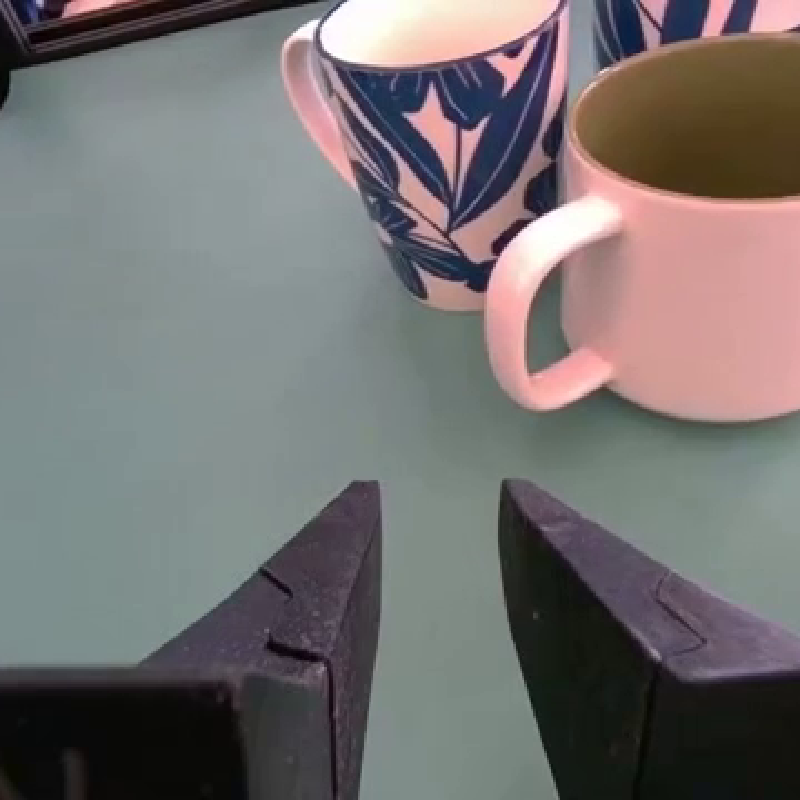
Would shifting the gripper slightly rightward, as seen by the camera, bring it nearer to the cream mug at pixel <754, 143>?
yes

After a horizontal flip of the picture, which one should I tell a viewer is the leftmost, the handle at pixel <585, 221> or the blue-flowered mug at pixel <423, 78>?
the handle

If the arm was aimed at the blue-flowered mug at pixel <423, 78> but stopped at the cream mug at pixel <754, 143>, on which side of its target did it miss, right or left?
right

